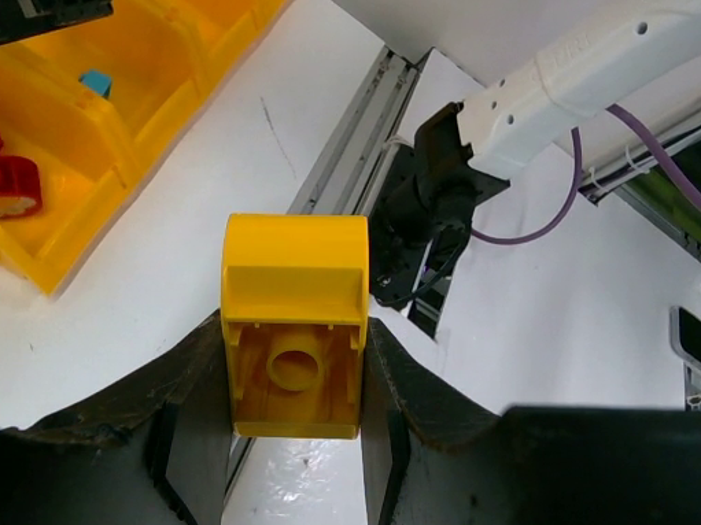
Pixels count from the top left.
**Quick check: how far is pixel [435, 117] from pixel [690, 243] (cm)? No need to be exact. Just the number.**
66

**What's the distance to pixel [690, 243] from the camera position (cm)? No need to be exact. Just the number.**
91

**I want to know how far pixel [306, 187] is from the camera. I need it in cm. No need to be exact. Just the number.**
55

